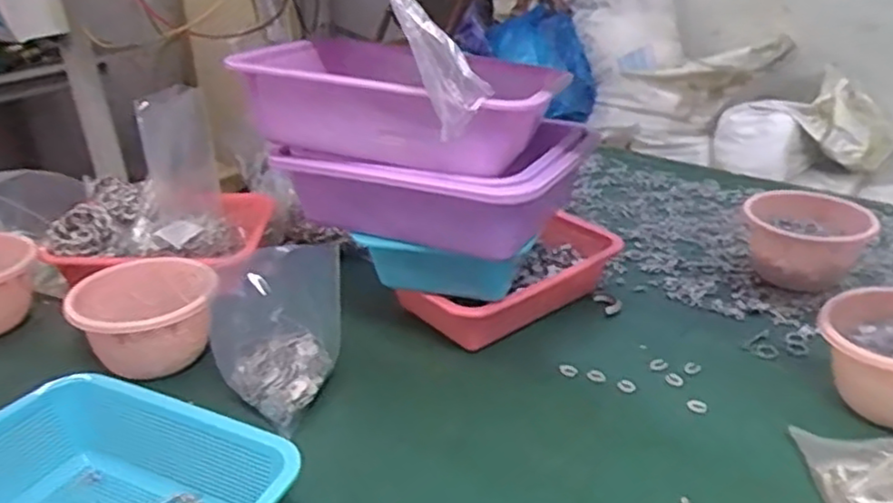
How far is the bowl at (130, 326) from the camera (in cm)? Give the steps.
Edge pixels: (63, 316), (211, 316)
Actual size ≈ 15.9 cm
Size in the image = 211 − 63 = 148 px
Focal length ≈ 710 px
Depth = focal length × actual size ÷ size in the image = 710 × 15.9 ÷ 148 = 76.3 cm
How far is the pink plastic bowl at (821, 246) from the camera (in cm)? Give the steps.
Edge pixels: (747, 230), (880, 230)
Actual size ≈ 16.9 cm
Size in the image = 880 − 747 = 133 px
Depth = focal length × actual size ÷ size in the image = 710 × 16.9 ÷ 133 = 90.2 cm
